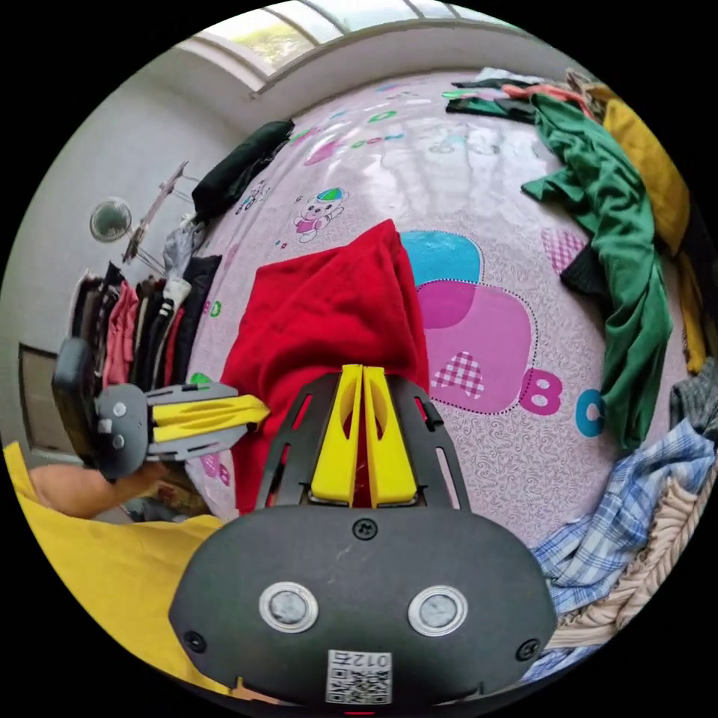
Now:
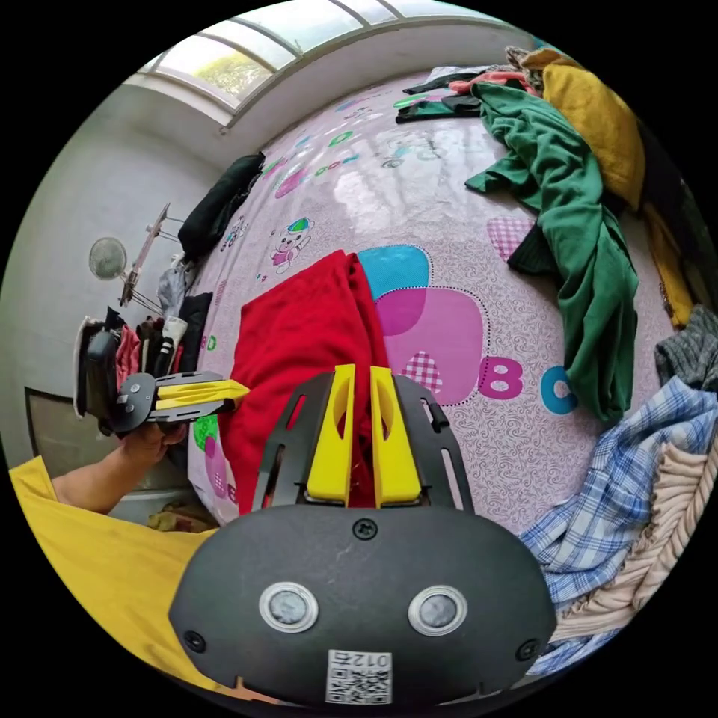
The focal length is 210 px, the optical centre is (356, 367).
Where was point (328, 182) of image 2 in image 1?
[367, 156]
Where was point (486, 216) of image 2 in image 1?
[541, 224]
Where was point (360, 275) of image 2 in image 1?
[403, 258]
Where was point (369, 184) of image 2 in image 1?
[414, 165]
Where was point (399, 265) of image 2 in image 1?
[447, 253]
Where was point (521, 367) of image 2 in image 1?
[562, 385]
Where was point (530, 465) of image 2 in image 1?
[554, 482]
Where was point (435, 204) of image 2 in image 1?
[488, 199]
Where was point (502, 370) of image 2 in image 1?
[544, 385]
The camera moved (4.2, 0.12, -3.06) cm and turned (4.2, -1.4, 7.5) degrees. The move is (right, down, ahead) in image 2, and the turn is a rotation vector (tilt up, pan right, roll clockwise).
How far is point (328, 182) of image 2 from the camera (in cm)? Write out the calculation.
Match in image 1: (367, 156)
Lens distortion: too large to triangulate
Depth by eye ≈ 40.2 cm
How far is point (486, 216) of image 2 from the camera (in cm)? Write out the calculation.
Match in image 1: (541, 224)
Lens distortion: too large to triangulate
Depth by eye ≈ 20.8 cm
